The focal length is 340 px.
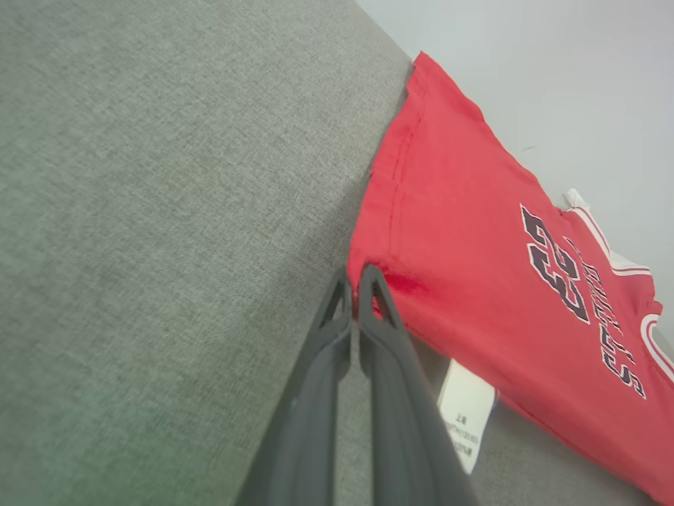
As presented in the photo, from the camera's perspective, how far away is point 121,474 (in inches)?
3.22

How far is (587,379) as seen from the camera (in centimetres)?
20.1

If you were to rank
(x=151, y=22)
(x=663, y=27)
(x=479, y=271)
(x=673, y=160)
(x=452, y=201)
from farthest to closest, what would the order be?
(x=673, y=160) → (x=663, y=27) → (x=452, y=201) → (x=479, y=271) → (x=151, y=22)

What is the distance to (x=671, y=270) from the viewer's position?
636 mm

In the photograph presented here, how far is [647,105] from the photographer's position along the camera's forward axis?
1.566ft

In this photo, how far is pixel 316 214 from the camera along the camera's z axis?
0.502 feet

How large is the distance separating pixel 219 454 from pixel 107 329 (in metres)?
0.05

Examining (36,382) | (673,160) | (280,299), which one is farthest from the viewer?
(673,160)

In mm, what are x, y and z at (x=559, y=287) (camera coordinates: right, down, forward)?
(172, 26, 251)

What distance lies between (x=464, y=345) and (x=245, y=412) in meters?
0.09

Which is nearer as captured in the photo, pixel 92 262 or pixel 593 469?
pixel 92 262

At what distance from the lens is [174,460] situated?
89 mm

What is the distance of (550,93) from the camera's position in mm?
503

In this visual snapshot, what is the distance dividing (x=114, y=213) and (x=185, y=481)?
0.08 m

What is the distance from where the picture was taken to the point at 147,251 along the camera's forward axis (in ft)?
0.36

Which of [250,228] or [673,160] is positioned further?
[673,160]

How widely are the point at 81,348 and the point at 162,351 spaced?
0.066 feet

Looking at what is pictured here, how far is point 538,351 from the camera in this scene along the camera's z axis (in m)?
0.18

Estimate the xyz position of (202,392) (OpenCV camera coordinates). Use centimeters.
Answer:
(-4.0, 4.2, 10.1)

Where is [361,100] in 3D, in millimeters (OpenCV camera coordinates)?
(16, -97, 217)

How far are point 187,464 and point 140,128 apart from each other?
112 millimetres

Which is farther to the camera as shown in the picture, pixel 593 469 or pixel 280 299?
pixel 593 469

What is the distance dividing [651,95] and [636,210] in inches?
8.20
